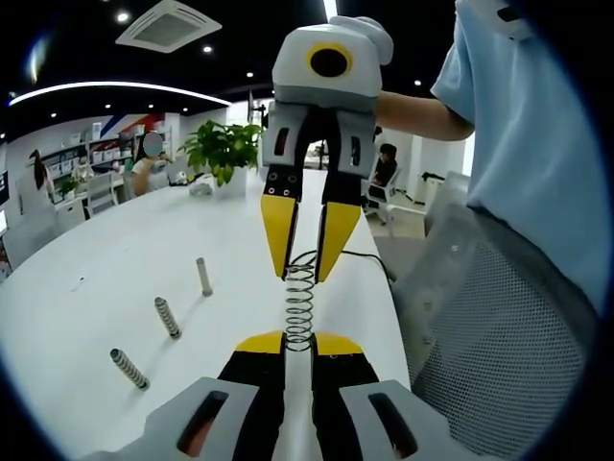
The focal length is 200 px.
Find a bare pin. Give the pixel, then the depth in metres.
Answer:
(203, 277), 0.252 metres

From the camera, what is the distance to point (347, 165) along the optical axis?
122mm

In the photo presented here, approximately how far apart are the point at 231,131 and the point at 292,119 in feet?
2.26

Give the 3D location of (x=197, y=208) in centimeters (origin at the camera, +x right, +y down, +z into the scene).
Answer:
(-36.9, -10.3, 64.9)

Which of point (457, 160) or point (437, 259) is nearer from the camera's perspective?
point (437, 259)

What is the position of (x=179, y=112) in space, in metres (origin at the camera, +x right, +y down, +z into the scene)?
(-3.824, -3.950, 4.653)

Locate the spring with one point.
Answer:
(299, 307)

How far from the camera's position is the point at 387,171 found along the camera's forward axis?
2.51 meters

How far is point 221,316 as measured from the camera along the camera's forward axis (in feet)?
0.76

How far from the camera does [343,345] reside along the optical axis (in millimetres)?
86

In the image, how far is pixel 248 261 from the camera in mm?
355

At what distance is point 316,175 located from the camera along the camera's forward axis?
1.45 metres

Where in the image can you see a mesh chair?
(480, 318)

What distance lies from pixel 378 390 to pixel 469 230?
24.9 cm

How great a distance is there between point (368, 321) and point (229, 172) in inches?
27.01

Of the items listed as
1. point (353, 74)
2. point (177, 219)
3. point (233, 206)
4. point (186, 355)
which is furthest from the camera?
point (233, 206)

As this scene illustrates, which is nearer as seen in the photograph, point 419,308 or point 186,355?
point 186,355

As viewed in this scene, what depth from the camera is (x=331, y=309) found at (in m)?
0.26

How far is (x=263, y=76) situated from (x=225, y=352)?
17.032ft

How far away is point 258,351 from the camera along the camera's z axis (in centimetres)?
8.1
